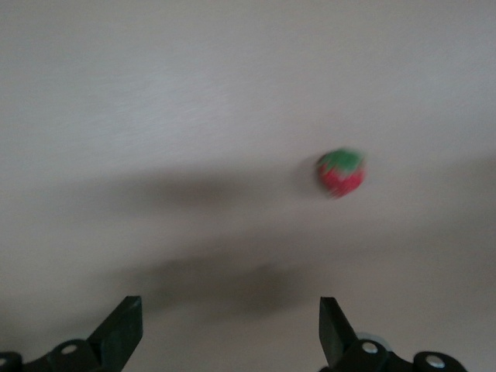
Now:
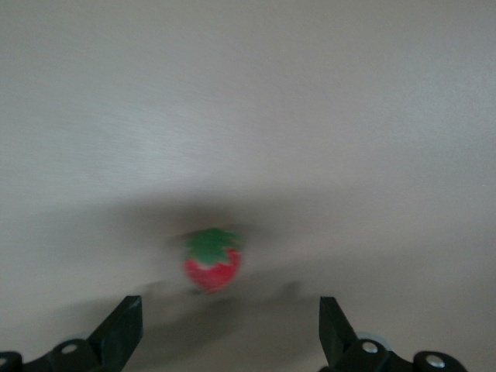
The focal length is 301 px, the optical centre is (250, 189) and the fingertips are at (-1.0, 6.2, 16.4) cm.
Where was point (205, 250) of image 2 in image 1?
[343, 162]
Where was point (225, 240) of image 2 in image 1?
[355, 158]
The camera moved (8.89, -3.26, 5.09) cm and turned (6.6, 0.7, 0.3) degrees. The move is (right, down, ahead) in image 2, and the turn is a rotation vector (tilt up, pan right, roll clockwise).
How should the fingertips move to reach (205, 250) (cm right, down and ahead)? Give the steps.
In image 1: (343, 162)
Lens distortion: small
Corrected for the turn = (343, 162) rotated by (-6.6, -0.7, -0.3) degrees = (339, 196)
Shift in x = 339 - 205 = 134 px
Pixels from centre = 339 - 250 = 89 px
Depth = (focal length × move right - pixels from centre × move ahead) / shift = (301 × 8.89 - 89 × 5.09) / 134 = (2675.89 - 453.01) / 134 = 2222.88 / 134 = 16.6 cm
Right of the camera = (x - centre x) × depth / focal length = (205 - 250) × 16.6 / 301 = -2.5 cm
Down from the camera = (y - centre y) × depth / focal length = (250 - 189) × 16.6 / 301 = 3.4 cm
From the fingertips = (right, down, depth) - fingertips = (-2.5, 3.4, 16.6) - (-1.0, 6.2, 16.4) = (-1.5, -2.8, 0.2) cm
Between the fingers? no
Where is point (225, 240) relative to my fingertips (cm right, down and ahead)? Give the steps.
In image 1: (355, 158)
Lens distortion: small
Corrected for the turn = (355, 158) rotated by (-6.6, -0.7, -0.3) degrees = (350, 192)
Shift in x = 350 - 225 = 125 px
Pixels from centre = 350 - 250 = 100 px
Depth = (focal length × move right - pixels from centre × move ahead) / shift = (301 × 8.89 - 100 × 5.09) / 125 = (2675.89 - 509) / 125 = 2166.89 / 125 = 17.3 cm
Right of the camera = (x - centre x) × depth / focal length = (225 - 250) × 17.3 / 301 = -1.4 cm
Down from the camera = (y - centre y) × depth / focal length = (240 - 189) × 17.3 / 301 = 2.9 cm
From the fingertips = (right, down, depth) - fingertips = (-1.4, 2.9, 17.3) - (-1.0, 6.2, 16.4) = (-0.4, -3.3, 0.9) cm
Between the fingers? no
